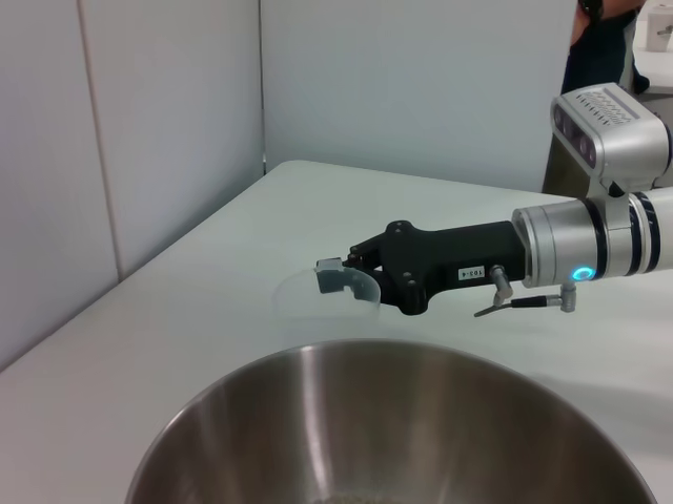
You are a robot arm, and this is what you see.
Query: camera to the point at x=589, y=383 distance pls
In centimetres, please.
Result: About 47.6 centimetres.
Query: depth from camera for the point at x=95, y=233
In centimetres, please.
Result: About 56.0 centimetres.
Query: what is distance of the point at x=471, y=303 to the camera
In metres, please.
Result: About 0.570 metres.
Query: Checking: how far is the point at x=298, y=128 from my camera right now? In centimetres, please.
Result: About 91.5 centimetres.
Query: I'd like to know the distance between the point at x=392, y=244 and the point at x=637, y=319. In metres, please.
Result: About 0.250 metres.
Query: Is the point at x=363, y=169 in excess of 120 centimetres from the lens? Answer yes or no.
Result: No.
